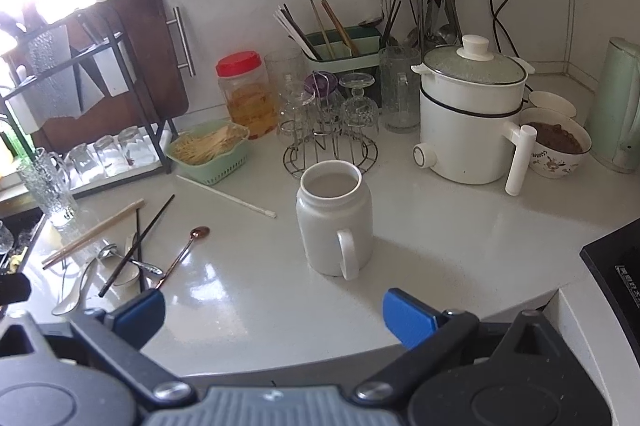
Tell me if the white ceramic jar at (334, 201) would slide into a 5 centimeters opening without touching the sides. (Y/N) N
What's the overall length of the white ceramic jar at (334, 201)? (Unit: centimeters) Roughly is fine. 14 centimeters
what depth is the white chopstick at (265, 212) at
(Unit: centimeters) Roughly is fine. 53 centimeters
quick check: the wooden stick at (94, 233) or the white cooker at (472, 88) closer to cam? the white cooker
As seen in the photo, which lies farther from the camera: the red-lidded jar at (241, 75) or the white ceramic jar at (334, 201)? the red-lidded jar
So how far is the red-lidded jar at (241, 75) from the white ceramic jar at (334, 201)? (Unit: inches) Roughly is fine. 16 inches
